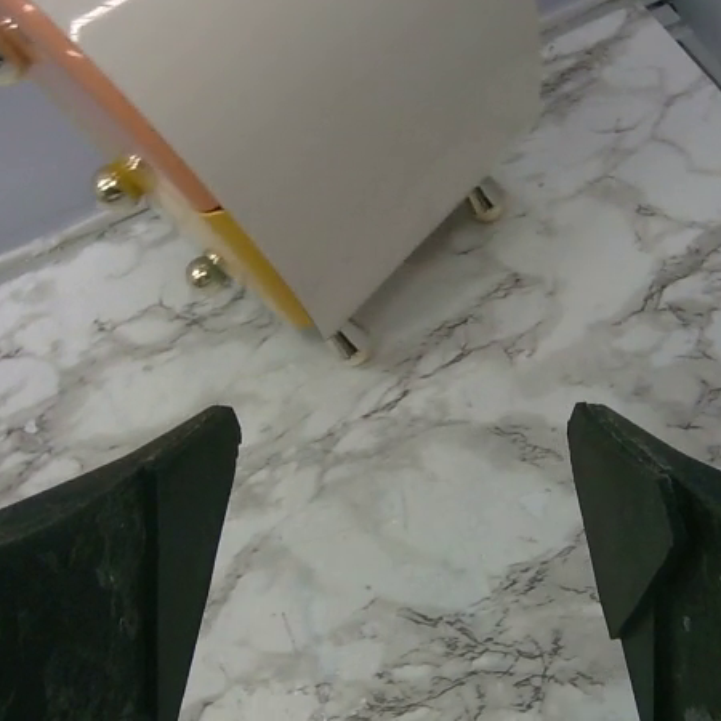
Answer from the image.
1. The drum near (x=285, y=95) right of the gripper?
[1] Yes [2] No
[2]
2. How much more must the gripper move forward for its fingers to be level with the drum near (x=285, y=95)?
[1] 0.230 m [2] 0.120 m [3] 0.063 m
[2]
